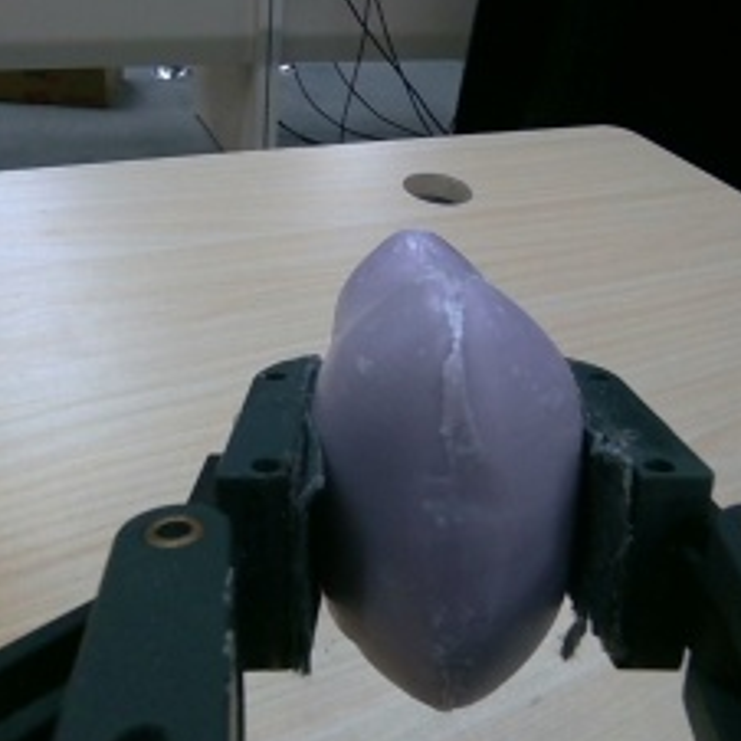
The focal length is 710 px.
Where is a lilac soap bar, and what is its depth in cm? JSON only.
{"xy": [447, 404], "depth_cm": 7.2}
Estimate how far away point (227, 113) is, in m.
2.130
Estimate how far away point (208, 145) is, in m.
2.327
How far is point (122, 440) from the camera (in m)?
0.287
